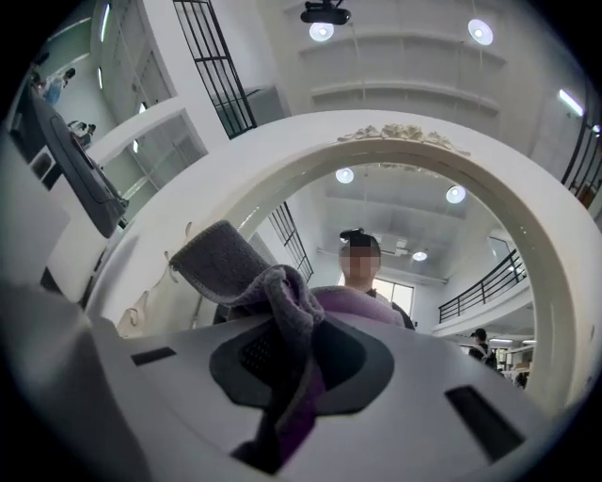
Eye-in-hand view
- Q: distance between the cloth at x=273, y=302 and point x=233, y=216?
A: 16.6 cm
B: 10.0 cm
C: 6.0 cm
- A
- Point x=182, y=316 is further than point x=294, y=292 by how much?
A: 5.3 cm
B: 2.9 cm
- B
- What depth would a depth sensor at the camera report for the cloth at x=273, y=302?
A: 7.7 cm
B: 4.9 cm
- A
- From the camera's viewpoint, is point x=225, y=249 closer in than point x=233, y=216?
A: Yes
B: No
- A
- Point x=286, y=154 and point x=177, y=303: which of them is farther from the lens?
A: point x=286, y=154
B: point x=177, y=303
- A
